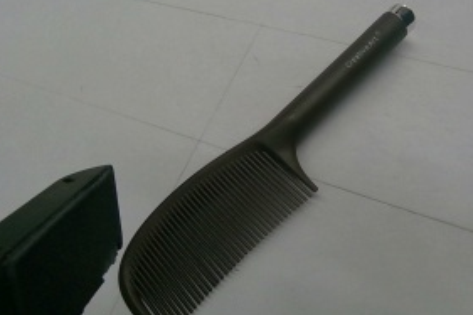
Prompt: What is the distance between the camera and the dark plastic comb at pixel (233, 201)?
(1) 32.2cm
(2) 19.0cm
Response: 2

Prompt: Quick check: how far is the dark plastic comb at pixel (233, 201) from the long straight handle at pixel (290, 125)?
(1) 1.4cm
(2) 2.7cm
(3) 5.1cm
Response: 3

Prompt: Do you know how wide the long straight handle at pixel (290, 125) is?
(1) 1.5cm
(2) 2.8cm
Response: 1

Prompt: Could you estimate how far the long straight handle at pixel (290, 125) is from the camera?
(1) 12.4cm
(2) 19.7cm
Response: 2

